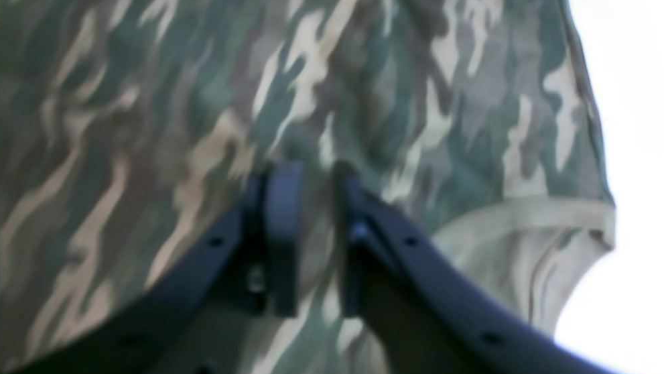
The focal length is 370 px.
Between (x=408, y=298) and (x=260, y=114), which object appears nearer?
(x=408, y=298)

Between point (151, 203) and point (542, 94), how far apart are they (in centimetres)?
24.0

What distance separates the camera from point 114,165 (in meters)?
0.200

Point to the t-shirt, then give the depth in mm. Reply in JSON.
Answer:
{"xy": [86, 99], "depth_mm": 203}

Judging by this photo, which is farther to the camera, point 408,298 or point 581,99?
point 581,99

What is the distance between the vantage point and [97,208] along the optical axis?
196 millimetres

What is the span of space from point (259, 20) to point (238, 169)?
0.089m

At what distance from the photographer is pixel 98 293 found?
0.189 m

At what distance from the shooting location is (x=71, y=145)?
0.199 metres

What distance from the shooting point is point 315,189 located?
20.7 cm

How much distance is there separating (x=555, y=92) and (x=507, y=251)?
0.336ft

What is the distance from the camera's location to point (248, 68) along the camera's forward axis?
0.702ft

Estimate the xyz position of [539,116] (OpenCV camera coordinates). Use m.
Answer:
(0.125, -0.042, 0.230)

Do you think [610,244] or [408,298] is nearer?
[408,298]

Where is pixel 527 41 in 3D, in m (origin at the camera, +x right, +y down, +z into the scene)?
(0.120, -0.089, 0.236)

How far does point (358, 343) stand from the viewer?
0.653 ft

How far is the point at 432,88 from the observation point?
22.5cm

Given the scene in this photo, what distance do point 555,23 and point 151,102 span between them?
24.8cm
